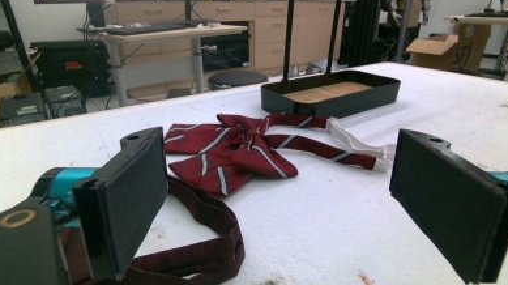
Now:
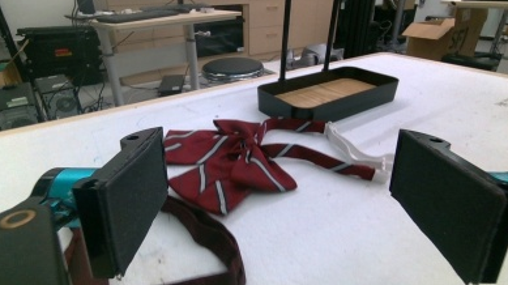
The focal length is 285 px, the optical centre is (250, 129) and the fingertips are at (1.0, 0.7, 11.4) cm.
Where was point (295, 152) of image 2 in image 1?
[297, 143]
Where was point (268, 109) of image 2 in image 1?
[271, 107]
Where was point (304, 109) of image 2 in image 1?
[306, 104]
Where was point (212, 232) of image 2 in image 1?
[212, 208]
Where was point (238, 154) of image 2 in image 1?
[240, 144]
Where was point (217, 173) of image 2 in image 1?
[219, 160]
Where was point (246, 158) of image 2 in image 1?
[248, 147]
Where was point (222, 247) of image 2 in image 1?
[221, 223]
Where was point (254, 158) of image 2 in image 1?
[255, 146]
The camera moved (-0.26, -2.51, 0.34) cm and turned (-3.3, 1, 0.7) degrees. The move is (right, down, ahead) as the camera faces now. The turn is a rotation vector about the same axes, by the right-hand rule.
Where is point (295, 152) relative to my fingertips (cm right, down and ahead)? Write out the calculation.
In image 1: (297, 143)
Lens distortion: small
With the camera's turn undone = (297, 143) rotated by (3.3, -1, -0.7) degrees = (292, 126)
Shift in y = 126 - 152 = -26 px
Pixels from centre = 126 - 129 = -3 px
Depth = (focal length × move down - pixels from centre × move ahead) / shift = (285 × (-2.51) - (-3) × 0.34) / (-26) = (-715.35 - (-1.02)) / (-26) = -714.33 / (-26) = 27.5 cm
Right of the camera = (x - centre x) × depth / focal length = (295 - 250) × 27.5 / 285 = 4.3 cm
Down from the camera = (y - centre y) × depth / focal length = (152 - 129) × 27.5 / 285 = 2.2 cm
Offset = (right, down, depth) - fingertips = (4.3, 2.2, 27.5) - (1.0, 0.7, 11.4) = (3.3, 1.5, 16.1) cm
Is that point where the fingertips would close? no
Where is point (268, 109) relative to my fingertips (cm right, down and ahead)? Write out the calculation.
In image 1: (271, 107)
Lens distortion: small
With the camera's turn undone = (271, 107) rotated by (3.3, -1, -0.7) degrees = (266, 90)
Shift in y = 90 - 109 = -19 px
Pixels from centre = 90 - 129 = -39 px
Depth = (focal length × move down - pixels from centre × move ahead) / shift = (285 × (-2.51) - (-39) × 0.34) / (-19) = (-715.35 - (-13.26)) / (-19) = -702.09 / (-19) = 37.0 cm
Right of the camera = (x - centre x) × depth / focal length = (268 - 250) × 37.0 / 285 = 2.3 cm
Down from the camera = (y - centre y) × depth / focal length = (109 - 129) × 37.0 / 285 = -2.6 cm
Offset = (right, down, depth) - fingertips = (2.3, -2.6, 37.0) - (1.0, 0.7, 11.4) = (1.3, -3.3, 25.6) cm
Is that point where the fingertips would close? no
